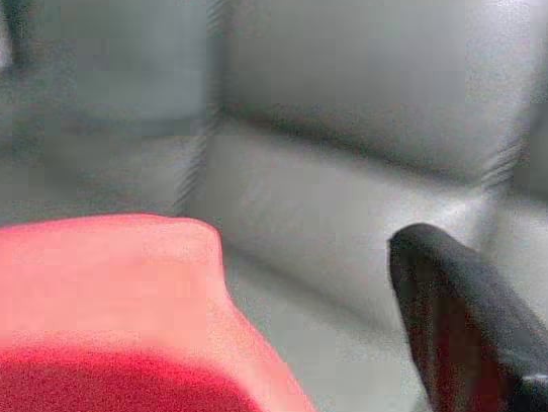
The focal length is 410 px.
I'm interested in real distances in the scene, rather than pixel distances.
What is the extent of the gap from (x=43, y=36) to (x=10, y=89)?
21.1 centimetres

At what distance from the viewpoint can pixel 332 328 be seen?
0.619m

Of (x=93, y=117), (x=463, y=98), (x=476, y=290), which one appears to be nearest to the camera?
(x=476, y=290)

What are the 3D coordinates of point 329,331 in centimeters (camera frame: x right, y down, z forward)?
(8.3, 18.9, 61.2)

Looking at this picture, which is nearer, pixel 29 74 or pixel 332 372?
pixel 332 372

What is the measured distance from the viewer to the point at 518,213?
0.541 m

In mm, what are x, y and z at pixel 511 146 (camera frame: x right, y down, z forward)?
(311, -78, 536)

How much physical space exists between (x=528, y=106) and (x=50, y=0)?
89.3cm

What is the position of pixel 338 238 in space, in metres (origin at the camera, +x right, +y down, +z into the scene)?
(0.097, 0.049, 0.617)

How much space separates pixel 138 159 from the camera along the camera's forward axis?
2.734 feet

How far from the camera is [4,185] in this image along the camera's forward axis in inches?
33.98

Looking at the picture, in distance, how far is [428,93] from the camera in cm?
54.7

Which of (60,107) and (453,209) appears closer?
(453,209)

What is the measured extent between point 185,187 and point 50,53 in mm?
408

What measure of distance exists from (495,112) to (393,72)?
0.463 ft

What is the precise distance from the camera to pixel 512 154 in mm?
539

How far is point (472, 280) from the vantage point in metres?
0.070

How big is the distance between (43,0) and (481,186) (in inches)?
35.58

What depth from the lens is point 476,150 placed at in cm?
54.5

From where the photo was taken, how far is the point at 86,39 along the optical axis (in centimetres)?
81.0

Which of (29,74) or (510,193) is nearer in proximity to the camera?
(510,193)

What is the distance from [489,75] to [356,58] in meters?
0.174

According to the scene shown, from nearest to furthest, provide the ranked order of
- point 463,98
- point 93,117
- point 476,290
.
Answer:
point 476,290
point 463,98
point 93,117
